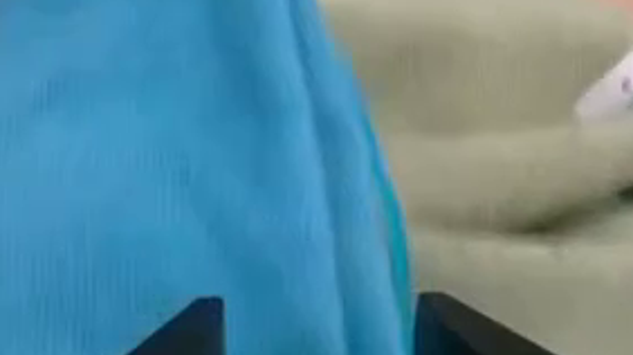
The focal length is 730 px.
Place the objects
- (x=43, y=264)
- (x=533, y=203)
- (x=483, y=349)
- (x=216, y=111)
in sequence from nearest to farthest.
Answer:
(x=483, y=349) → (x=43, y=264) → (x=216, y=111) → (x=533, y=203)

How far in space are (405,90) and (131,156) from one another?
0.383 ft

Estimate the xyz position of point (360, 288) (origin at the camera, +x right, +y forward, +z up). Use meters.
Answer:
(0.008, 0.143, -0.022)

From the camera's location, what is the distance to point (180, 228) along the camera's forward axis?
14.4 cm

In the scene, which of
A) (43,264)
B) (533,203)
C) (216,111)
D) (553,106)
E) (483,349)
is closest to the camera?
(483,349)

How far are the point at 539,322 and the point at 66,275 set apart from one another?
10.5 cm

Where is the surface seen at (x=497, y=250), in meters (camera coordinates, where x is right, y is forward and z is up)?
(0.041, 0.172, -0.017)

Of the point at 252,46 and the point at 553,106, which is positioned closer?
the point at 252,46

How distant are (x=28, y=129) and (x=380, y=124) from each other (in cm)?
11.8

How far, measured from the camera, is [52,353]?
0.417 feet

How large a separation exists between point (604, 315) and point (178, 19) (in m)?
0.122

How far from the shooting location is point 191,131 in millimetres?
155

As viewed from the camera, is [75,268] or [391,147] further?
[391,147]

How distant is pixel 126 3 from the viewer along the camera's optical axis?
17.1 cm

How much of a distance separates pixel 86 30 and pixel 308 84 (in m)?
0.054

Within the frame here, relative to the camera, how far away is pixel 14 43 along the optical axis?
0.163 m

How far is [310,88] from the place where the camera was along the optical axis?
160 mm

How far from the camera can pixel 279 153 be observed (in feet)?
0.493

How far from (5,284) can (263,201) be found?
5.2 cm

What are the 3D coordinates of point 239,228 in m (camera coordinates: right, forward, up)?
(-0.016, 0.144, -0.010)

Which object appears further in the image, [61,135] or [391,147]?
[391,147]

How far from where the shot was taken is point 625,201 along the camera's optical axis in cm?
20.9

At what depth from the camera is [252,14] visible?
0.536 ft
